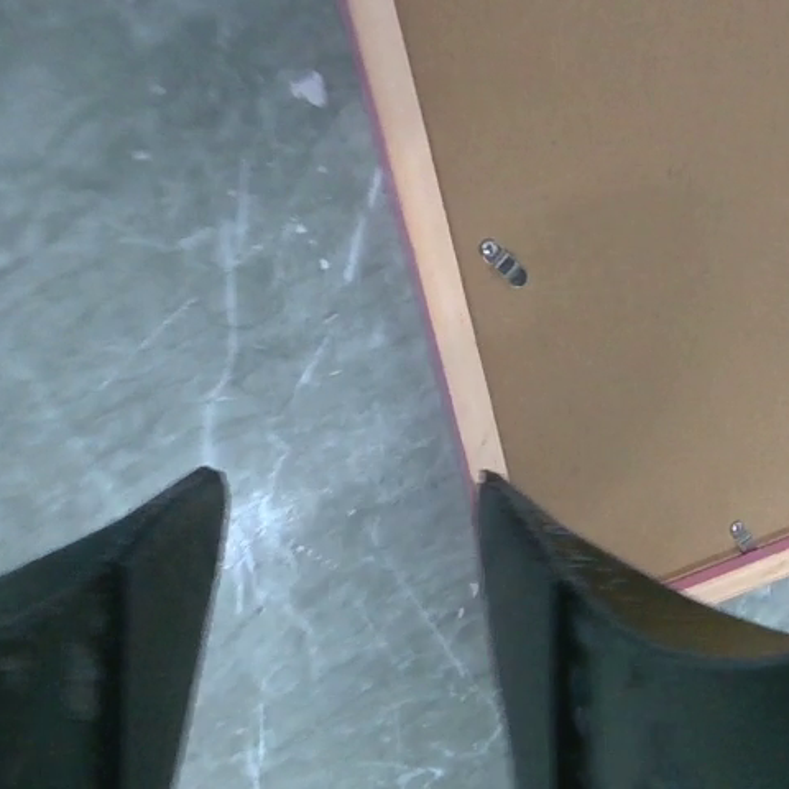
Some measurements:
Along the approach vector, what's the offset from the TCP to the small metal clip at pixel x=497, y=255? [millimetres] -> ~133 millimetres
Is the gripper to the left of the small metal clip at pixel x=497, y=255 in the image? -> yes
